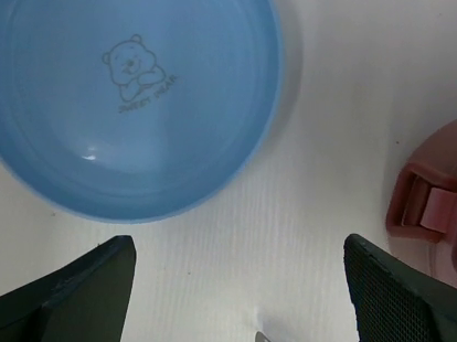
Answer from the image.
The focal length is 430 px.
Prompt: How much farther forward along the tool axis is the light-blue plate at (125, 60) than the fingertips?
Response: Approx. 16.7 cm

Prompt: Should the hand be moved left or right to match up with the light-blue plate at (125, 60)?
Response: Left

